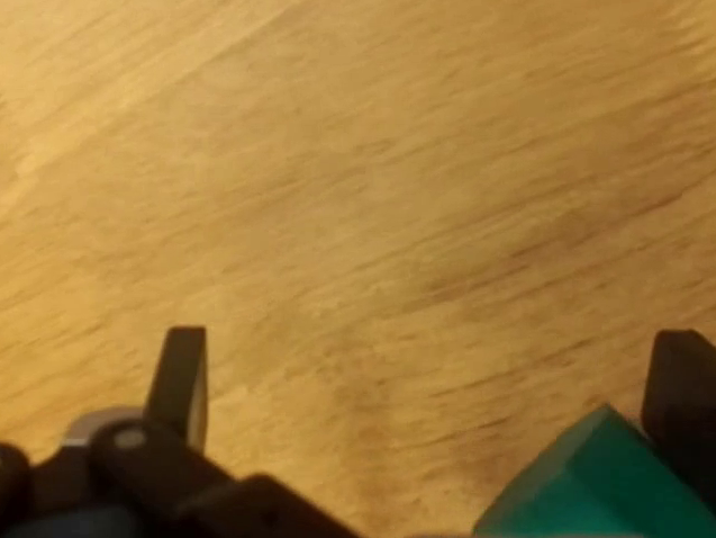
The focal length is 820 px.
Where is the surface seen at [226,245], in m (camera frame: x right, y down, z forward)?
(-0.033, -0.006, 0.201)

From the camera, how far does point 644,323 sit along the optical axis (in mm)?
179

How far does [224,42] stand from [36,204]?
0.217 feet

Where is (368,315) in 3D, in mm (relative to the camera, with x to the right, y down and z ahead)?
(2, 11, 192)

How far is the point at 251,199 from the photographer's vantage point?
200mm

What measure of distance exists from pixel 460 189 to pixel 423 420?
2.07 inches

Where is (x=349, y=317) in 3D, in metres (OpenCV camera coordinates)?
(-0.002, 0.011, 0.193)

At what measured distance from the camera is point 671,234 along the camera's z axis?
0.18 meters

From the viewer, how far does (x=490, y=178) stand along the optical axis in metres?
0.19

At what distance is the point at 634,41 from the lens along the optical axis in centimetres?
18.3

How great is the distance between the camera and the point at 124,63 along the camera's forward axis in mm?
209

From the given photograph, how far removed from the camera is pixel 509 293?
0.608 ft

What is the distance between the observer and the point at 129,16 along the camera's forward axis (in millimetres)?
210

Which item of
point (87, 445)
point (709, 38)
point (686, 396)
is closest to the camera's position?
point (87, 445)

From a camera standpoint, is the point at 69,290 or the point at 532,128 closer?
the point at 532,128

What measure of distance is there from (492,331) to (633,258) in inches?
1.29

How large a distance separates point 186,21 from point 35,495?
13.7 cm

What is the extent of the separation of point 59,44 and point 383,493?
143 mm

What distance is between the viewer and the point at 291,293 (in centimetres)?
19.6

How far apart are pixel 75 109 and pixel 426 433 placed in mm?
122

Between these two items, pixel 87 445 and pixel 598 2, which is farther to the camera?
pixel 598 2

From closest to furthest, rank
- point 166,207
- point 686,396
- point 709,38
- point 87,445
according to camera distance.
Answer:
point 87,445
point 686,396
point 709,38
point 166,207

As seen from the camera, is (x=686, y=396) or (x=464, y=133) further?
(x=464, y=133)
